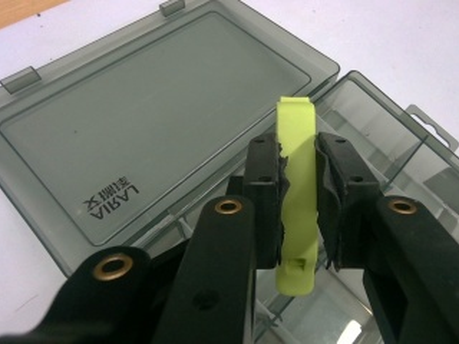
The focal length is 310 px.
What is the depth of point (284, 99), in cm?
9.9
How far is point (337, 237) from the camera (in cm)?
8.1
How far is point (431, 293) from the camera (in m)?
0.05
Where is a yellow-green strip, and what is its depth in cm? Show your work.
Location: (297, 194)
Endpoints: (296, 296), (298, 98)
Size in pixels = √((298 − 296)² + (296 − 98)²) = 198 px
Physical size ≈ 6.1 cm
Distance = focal length × physical size ÷ size in pixels = 310 × 6.1 ÷ 198 = 9.6 cm
